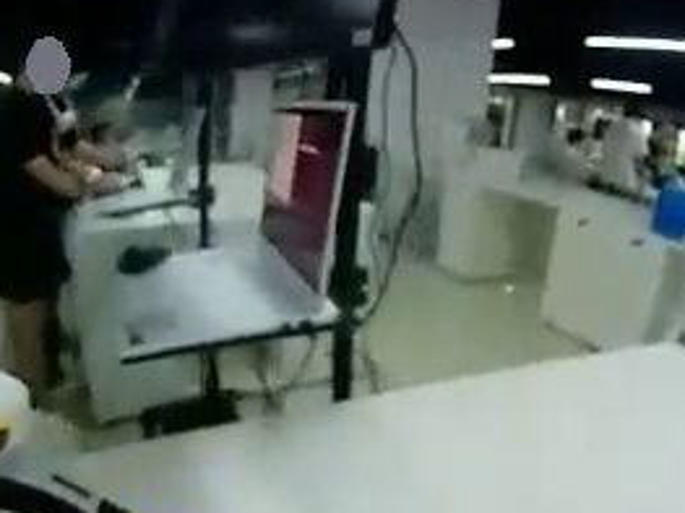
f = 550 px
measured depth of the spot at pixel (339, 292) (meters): 0.817
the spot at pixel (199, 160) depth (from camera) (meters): 1.616
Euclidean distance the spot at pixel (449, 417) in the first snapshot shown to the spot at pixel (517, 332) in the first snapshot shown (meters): 2.408
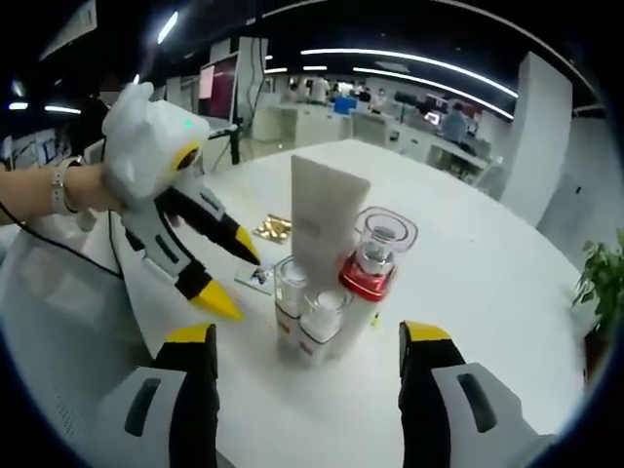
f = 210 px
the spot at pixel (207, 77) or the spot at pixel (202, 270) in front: spot at pixel (202, 270)
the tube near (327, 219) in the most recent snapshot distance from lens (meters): 0.141
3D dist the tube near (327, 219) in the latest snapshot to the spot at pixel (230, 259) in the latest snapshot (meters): 0.223
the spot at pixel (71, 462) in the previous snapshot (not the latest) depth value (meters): 0.575
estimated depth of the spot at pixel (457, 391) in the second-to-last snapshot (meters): 0.756
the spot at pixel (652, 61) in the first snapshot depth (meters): 4.458
